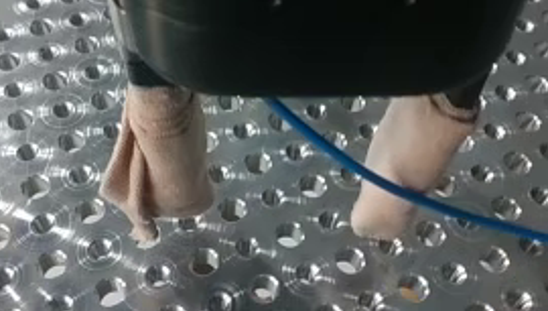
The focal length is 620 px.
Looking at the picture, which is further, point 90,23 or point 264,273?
point 90,23

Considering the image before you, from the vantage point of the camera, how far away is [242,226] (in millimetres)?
194

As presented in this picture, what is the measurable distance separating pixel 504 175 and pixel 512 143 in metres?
0.015

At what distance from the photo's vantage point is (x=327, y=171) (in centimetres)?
20.8

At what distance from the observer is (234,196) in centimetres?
20.0

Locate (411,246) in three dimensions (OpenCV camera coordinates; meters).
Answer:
(0.043, 0.029, 0.194)

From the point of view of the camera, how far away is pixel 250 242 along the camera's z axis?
191mm

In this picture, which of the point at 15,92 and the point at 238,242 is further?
the point at 15,92

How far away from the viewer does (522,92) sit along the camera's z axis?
23.5 cm

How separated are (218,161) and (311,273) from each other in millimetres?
49

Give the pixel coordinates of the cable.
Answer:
[465,214]

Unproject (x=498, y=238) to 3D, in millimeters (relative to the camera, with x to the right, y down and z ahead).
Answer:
(71, 26, 199)

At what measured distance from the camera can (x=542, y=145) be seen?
22.2 centimetres

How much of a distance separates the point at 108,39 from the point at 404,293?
0.142m

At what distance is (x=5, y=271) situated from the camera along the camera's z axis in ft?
0.588

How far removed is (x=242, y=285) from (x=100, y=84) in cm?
9.2

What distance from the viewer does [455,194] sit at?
20.7 centimetres

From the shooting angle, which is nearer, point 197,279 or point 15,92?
point 197,279
